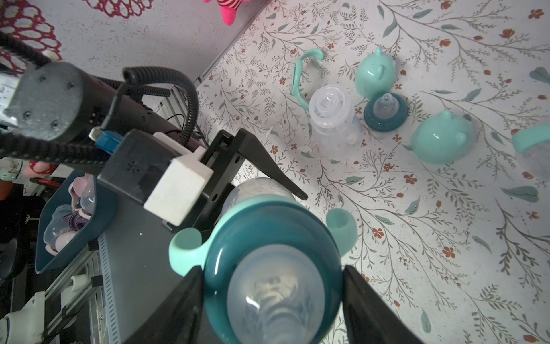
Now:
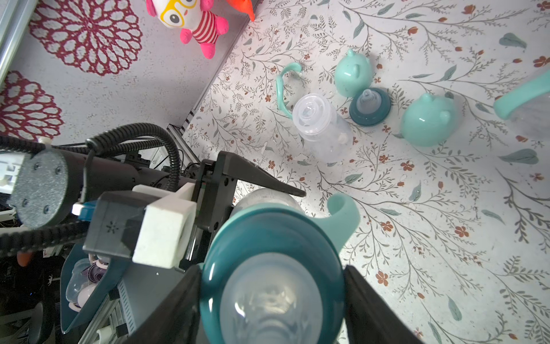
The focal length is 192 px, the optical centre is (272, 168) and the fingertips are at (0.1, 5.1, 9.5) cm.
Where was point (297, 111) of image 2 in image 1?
[315, 99]
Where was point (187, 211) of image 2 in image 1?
[207, 177]
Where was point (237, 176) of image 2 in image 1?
[248, 157]
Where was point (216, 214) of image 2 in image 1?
[218, 187]
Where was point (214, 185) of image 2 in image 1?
[226, 159]
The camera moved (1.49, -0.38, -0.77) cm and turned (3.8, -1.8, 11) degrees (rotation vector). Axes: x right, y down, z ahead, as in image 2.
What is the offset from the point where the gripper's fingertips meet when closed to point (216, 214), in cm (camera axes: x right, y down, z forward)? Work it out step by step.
Match in image 1: (218, 187)
Lens distortion: small
Corrected for the turn = (218, 187) rotated by (-3.8, 1.8, -11) degrees = (230, 209)
Disparity in x = 230 - 216 = 14 px
Pixels from centre = 230 - 272 = -42 px
Depth = (focal length * move right - pixels from centre * move ahead) / disparity = (192 * 1.49 - (-42) * (-0.77)) / 14 = (286.08 - 32.34) / 14 = 253.74 / 14 = 18.1 cm
Right of the camera: about -5.3 cm
Down from the camera: about 4.0 cm
From the fingertips = (right, down, depth) - fingertips = (-5.3, 4.0, 18.1) - (0.1, 5.1, 9.5) = (-5.4, -1.1, 8.6) cm
Between the fingers? no
